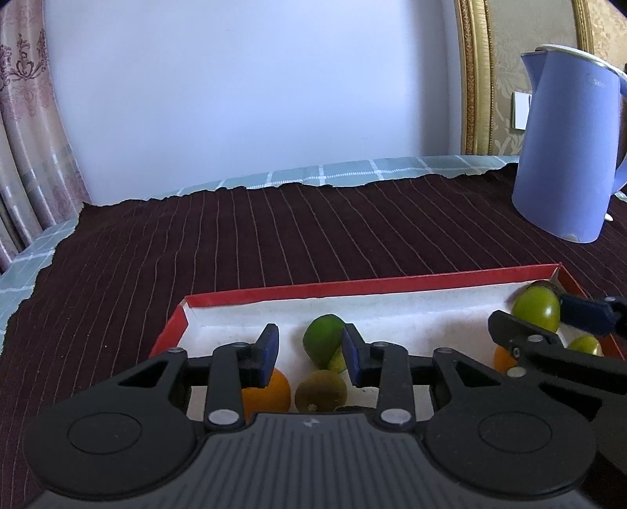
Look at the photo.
(1) distance camera the spot at pixel (170, 150)
Solution: 72.2 cm
(2) depth from camera for the spot at pixel (446, 298)
Solution: 19.6 cm
(3) From this vantage point, how far off is the spot at pixel (120, 235)?
Solution: 38.5 cm
(4) Camera distance of the spot at pixel (339, 156)?
Solution: 70.8 cm
